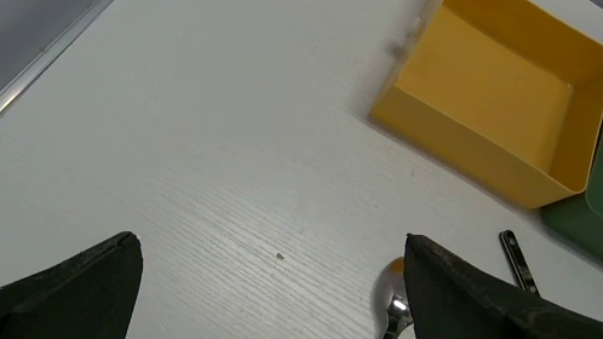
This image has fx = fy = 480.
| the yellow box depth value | 50.7 centimeters. |
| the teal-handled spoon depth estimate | 39.5 centimeters. |
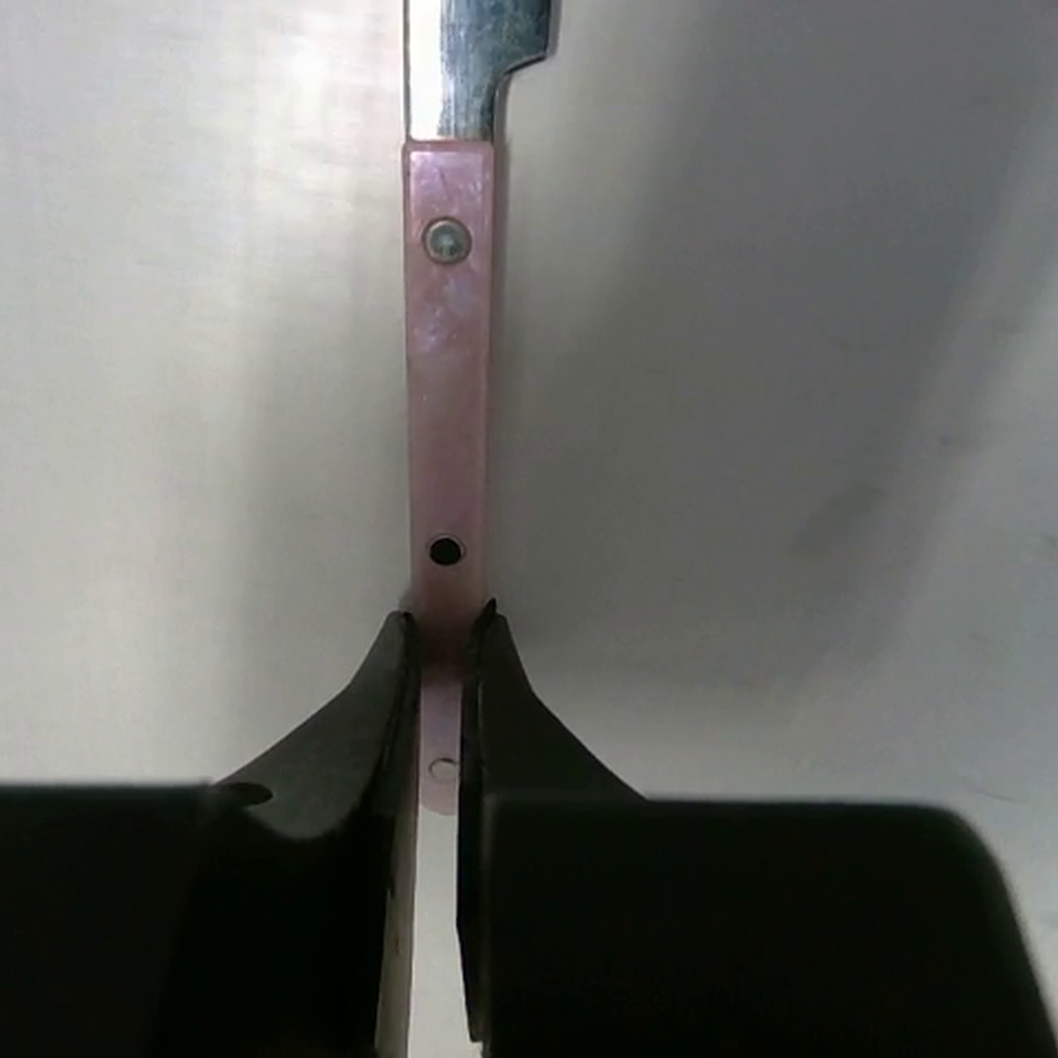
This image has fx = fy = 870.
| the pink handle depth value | 10.9 centimeters. |
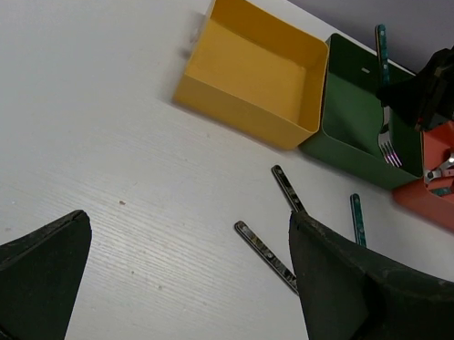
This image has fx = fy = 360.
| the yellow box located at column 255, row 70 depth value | 56.7 centimeters. |
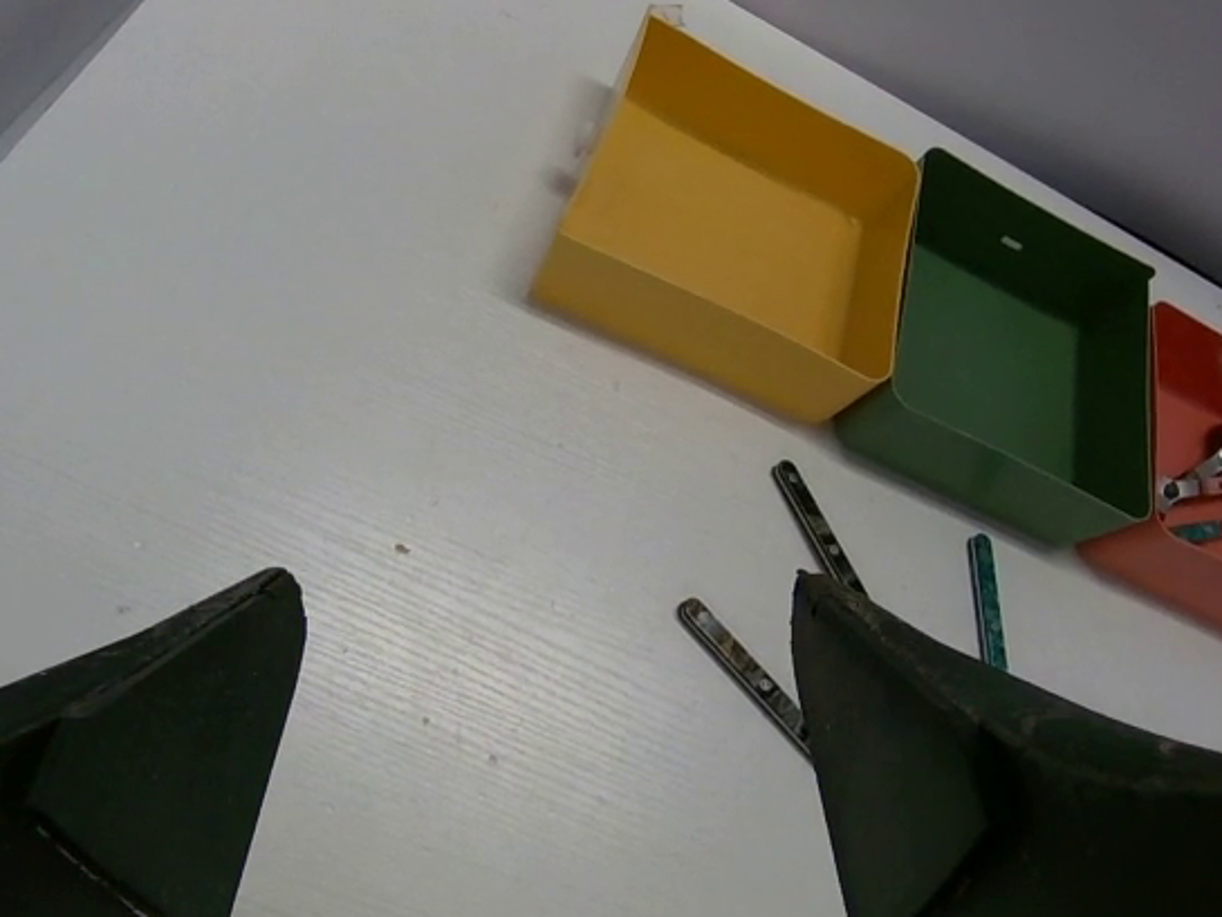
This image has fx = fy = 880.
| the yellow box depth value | 55.8 centimeters. |
